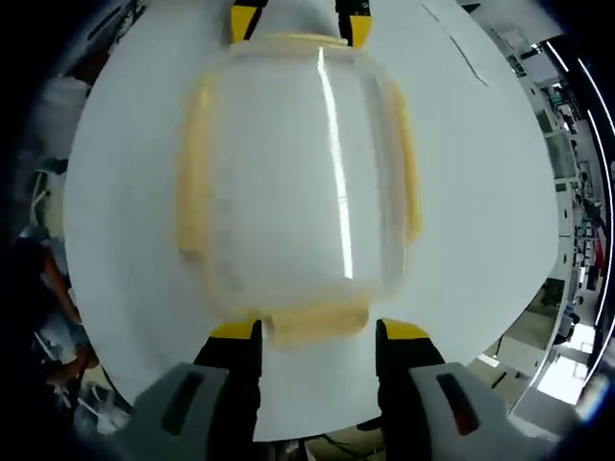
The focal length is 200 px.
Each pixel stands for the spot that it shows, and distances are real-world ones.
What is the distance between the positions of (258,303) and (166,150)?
0.126 m

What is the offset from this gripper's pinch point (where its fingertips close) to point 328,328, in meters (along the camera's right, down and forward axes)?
(-0.005, 0.013, 0.007)

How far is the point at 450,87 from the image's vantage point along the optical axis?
0.168 metres

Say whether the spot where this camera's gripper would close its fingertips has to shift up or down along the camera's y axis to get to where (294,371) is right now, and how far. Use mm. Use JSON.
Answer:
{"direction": "down", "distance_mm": 51}

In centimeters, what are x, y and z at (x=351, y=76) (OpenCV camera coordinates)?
(2.8, -13.6, 13.5)

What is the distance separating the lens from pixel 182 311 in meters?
0.110

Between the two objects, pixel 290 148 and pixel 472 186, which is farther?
pixel 472 186

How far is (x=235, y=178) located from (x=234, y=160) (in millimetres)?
12

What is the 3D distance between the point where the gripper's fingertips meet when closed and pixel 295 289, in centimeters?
3.3

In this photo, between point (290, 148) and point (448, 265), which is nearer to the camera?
point (290, 148)

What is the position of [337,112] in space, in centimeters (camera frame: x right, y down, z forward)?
(1.4, -9.1, 13.3)

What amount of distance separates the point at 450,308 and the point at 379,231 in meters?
0.122

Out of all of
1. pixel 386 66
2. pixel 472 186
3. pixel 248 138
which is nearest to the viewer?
pixel 248 138

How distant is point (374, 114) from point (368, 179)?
5.8 cm

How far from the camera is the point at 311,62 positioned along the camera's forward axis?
0.127 meters

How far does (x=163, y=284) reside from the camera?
10.7 centimetres

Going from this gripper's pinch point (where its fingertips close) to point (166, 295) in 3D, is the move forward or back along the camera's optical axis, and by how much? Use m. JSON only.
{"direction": "back", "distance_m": 0.020}

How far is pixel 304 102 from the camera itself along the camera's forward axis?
127 mm

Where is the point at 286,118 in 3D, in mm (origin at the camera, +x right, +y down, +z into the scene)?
(-22, -80, 124)

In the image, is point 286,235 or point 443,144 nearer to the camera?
point 286,235

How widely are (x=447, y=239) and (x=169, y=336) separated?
0.247 m

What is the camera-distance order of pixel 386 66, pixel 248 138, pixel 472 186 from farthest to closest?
pixel 472 186 → pixel 386 66 → pixel 248 138

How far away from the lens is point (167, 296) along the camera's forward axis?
0.353ft

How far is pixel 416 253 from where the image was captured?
0.496 feet

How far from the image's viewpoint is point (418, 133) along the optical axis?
151 millimetres

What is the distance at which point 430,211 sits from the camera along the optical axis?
154mm

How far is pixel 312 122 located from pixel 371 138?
0.151ft
